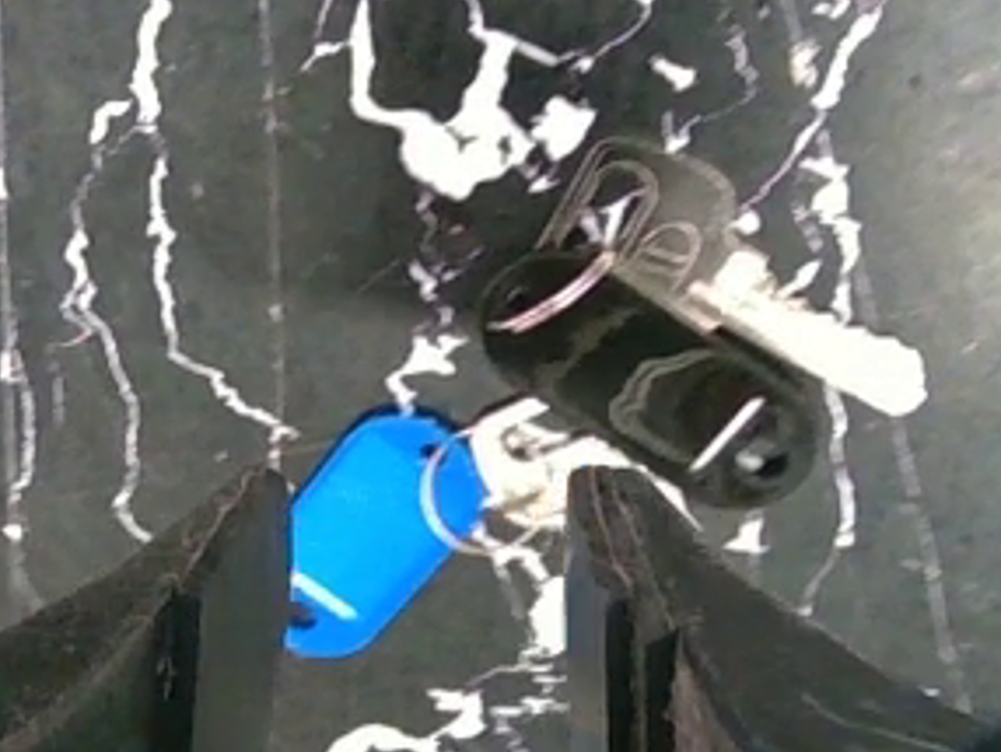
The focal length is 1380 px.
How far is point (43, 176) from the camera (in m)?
0.19
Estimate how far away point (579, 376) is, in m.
0.18
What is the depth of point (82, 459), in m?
0.21
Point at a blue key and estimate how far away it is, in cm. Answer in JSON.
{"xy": [369, 550], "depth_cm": 20.0}
